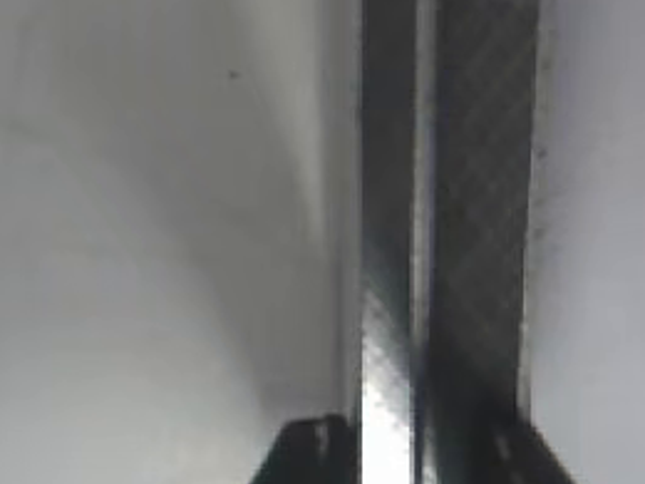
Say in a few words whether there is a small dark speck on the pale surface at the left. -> Yes, near the top.
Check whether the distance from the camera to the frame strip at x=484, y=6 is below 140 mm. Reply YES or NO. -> YES.
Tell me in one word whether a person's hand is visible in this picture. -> No
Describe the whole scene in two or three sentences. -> This is a blurry close-up of smooth, pale grey surfaces with dark vertical bands running between them, separated by a thin lighter edge. One band turns bright and shiny toward the bottom of the view. Dark shapes that look like the gripper's fingers poke in at the bottom edge.
